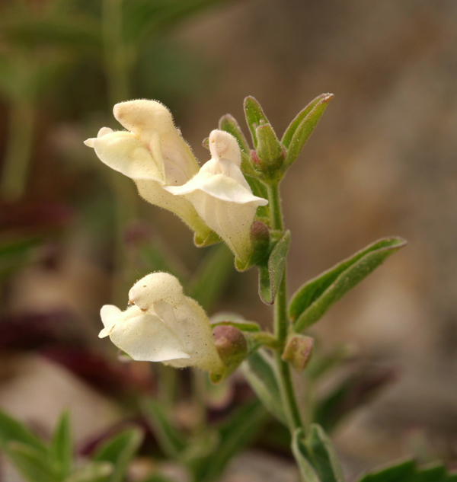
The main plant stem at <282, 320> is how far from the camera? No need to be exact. 9 centimetres
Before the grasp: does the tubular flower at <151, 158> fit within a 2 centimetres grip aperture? yes
